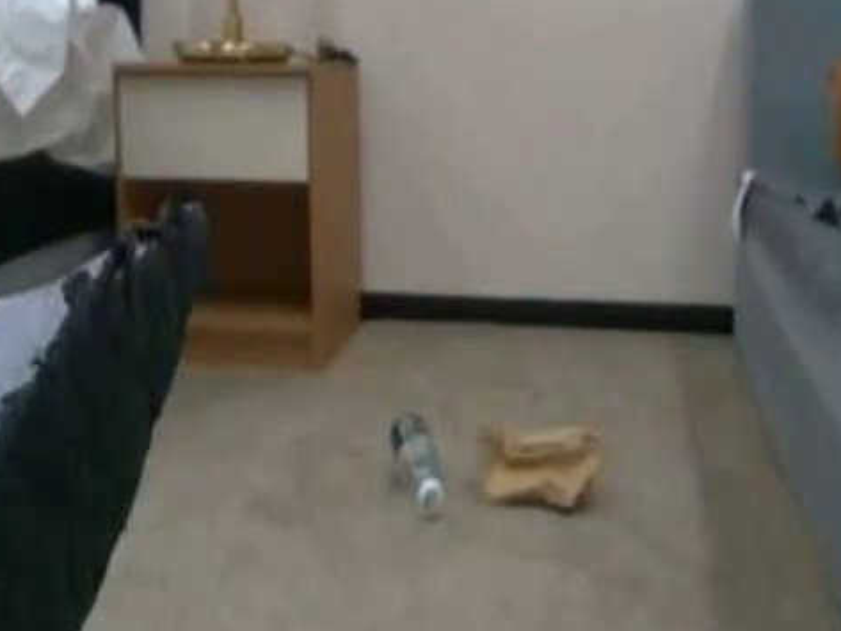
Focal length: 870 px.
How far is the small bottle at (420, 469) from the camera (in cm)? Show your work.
Actual size ≈ 13.6 cm
Edges: (402, 416), (435, 513)
Size in pixels = √((435 − 402)² + (513 − 416)²) = 102 px
Distance = focal length × actual size ÷ size in pixels = 870 × 13.6 ÷ 102 = 116.0 cm
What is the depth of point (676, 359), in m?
1.726
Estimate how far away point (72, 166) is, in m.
1.621
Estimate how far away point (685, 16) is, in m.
1.810
